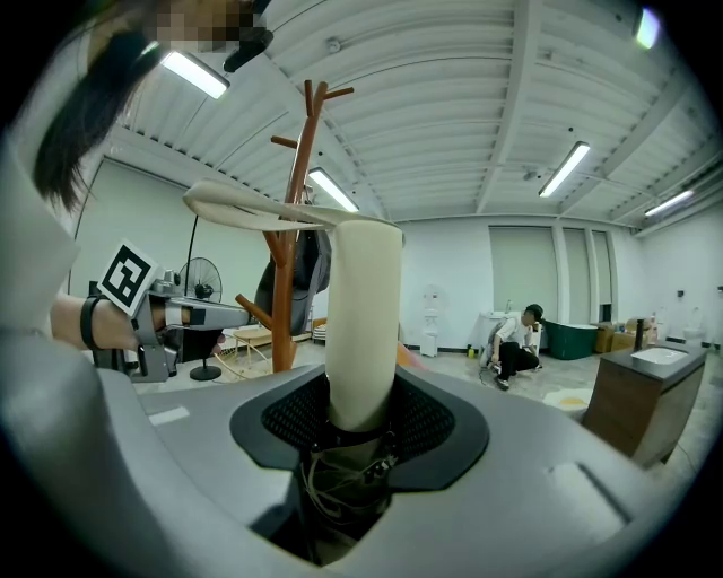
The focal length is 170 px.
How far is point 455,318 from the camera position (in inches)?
112.46

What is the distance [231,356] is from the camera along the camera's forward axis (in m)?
2.023

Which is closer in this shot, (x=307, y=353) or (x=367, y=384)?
(x=367, y=384)

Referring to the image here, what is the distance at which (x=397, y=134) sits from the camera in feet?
5.050

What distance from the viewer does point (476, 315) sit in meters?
2.737

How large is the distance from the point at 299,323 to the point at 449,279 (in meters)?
3.202

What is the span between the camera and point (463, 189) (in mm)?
2400

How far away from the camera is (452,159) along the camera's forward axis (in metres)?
1.806

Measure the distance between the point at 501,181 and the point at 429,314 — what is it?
2.472m

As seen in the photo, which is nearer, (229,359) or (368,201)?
(229,359)

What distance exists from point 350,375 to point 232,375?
245.0 cm

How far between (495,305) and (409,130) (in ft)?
10.196

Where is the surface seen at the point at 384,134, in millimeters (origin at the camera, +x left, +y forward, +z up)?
(-245, 1553, 1665)

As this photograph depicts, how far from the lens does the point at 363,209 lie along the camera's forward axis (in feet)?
11.017

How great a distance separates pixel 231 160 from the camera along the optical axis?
1725 mm

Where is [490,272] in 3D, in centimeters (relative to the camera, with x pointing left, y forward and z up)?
(-236.8, 272.4, 18.9)

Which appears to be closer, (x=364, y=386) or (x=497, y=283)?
(x=364, y=386)

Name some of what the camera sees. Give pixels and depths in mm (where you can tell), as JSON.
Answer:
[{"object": "stand", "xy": [288, 261], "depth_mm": 282}, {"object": "person", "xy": [514, 342]}, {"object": "cream hooked handle", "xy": [364, 329], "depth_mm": 81}]
